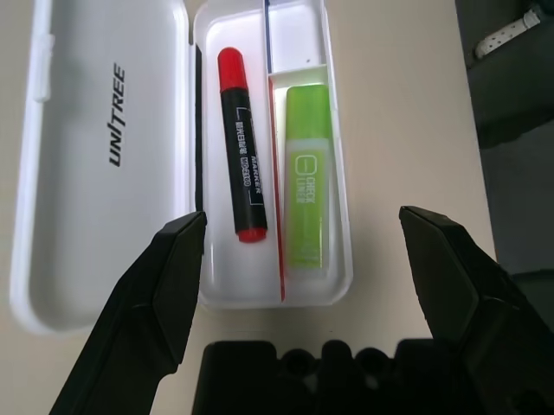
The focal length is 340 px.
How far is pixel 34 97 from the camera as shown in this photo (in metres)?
0.126

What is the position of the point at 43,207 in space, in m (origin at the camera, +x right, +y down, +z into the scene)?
(-0.087, -0.001, 0.127)

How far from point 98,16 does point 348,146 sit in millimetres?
144

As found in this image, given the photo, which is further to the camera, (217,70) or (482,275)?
(217,70)

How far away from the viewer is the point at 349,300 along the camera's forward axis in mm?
183

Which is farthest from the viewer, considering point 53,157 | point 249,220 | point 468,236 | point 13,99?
point 13,99

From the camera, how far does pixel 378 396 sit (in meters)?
0.058

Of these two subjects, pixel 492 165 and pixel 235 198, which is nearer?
pixel 235 198

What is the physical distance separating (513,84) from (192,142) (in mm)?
322

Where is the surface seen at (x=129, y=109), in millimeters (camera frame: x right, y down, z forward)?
(-76, -52, 175)

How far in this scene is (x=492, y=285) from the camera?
3.00 inches

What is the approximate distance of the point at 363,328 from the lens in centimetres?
17.8

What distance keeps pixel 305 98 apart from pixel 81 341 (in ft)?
0.645

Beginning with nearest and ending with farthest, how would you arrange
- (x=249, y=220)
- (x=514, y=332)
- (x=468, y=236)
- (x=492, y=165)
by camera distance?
(x=514, y=332)
(x=468, y=236)
(x=249, y=220)
(x=492, y=165)

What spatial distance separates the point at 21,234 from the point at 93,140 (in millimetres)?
53

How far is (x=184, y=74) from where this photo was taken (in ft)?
0.704

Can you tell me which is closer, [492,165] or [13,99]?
[13,99]

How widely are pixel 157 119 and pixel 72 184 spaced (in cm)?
6.9

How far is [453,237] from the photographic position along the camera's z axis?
91 mm

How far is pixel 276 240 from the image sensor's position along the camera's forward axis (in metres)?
0.193

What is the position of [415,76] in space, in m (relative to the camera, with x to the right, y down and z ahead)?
(0.082, -0.079, 0.201)

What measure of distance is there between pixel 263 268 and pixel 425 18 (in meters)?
0.181

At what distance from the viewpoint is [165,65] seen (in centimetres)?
20.4
